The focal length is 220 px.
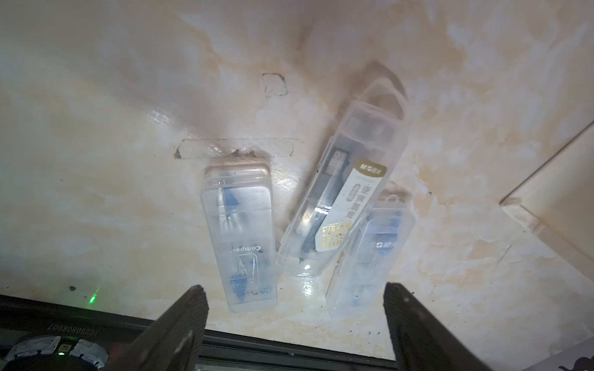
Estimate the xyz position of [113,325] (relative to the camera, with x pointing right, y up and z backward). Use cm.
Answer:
(-16.6, -11.8, -20.2)

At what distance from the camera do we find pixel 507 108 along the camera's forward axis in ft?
0.471

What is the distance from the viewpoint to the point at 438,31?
0.363 ft

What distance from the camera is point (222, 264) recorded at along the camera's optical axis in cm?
15.5

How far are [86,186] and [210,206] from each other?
72 millimetres

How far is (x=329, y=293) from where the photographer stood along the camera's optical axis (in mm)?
221

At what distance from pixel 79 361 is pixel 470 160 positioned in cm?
33.3

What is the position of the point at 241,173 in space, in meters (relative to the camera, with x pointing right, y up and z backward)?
(-0.034, 0.007, -0.135)

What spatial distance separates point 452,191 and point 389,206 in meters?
0.054

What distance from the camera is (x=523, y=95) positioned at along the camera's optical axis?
0.459ft

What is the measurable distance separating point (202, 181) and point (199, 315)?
7.0 cm

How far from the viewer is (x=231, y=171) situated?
0.443 feet

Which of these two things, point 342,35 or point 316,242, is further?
point 316,242

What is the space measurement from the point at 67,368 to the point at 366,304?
251 mm

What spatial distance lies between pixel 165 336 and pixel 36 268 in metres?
0.162

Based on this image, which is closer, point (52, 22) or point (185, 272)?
point (52, 22)

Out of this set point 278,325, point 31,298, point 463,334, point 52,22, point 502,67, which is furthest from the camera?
point 463,334

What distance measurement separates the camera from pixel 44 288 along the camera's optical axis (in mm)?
164

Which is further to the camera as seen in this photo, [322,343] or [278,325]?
[322,343]

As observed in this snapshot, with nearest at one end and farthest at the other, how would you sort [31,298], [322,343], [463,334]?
[31,298], [322,343], [463,334]

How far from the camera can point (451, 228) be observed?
20.4cm

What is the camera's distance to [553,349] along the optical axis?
1.586 ft

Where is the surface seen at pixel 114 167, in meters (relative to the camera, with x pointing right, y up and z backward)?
(-0.103, 0.009, -0.122)
